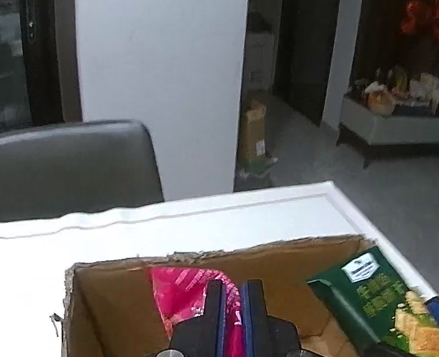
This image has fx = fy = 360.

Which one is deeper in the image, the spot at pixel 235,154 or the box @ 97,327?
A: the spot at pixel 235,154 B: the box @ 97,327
A
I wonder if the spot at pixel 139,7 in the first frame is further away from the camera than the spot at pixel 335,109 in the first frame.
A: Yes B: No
B
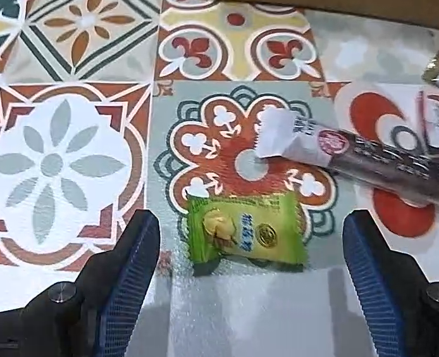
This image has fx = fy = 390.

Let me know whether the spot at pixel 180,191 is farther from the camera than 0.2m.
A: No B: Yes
A
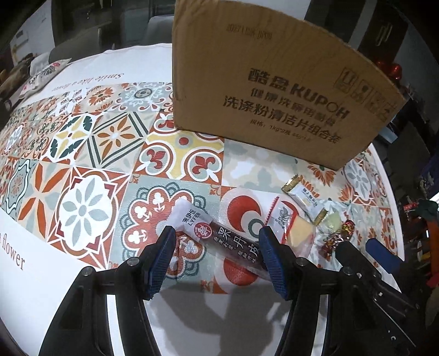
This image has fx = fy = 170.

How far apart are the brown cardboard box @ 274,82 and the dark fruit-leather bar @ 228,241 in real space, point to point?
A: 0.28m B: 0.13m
B
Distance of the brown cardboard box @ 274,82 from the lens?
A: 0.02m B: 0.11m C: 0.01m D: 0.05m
B
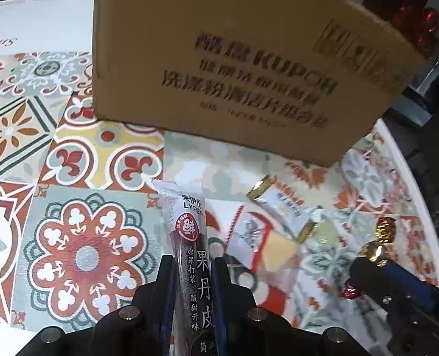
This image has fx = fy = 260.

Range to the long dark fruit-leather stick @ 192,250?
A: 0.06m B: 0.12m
B
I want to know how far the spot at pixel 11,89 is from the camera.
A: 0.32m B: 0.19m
B
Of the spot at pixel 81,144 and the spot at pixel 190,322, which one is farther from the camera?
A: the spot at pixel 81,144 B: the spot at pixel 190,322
A
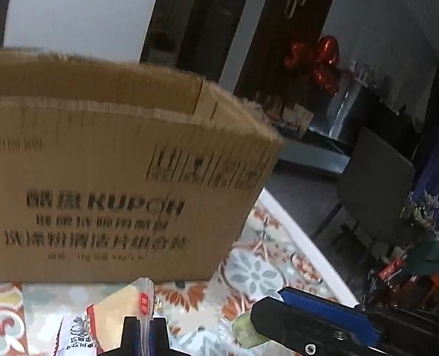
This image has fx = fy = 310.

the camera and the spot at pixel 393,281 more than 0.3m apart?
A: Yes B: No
A
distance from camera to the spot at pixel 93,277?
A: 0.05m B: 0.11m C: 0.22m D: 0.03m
C
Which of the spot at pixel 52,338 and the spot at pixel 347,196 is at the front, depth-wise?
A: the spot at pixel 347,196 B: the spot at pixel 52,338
B
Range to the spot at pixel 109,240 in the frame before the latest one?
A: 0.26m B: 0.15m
B
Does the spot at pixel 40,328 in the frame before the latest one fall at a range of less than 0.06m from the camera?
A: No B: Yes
A
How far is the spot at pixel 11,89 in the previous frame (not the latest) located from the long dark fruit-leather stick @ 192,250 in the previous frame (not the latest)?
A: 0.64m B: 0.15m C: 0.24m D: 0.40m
C
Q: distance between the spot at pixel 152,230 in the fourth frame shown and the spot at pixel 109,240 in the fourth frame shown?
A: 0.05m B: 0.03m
B
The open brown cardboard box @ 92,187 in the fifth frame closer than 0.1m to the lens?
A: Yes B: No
B
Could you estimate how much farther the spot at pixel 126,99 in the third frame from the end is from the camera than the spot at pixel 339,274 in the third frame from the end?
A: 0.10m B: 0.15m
B
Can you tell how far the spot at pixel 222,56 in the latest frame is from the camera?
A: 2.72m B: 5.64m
A
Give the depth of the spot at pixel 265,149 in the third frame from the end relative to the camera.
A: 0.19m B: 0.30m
A
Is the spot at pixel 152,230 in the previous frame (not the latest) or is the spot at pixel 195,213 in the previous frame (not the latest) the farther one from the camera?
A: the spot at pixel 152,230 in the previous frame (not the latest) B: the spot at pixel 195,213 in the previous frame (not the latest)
A
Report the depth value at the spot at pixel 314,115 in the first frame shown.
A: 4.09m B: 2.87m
B
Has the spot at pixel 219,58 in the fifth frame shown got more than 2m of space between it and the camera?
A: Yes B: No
A
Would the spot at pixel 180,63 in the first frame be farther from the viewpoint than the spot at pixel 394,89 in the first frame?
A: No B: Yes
A
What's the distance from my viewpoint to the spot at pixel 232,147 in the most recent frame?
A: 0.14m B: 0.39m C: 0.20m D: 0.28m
C
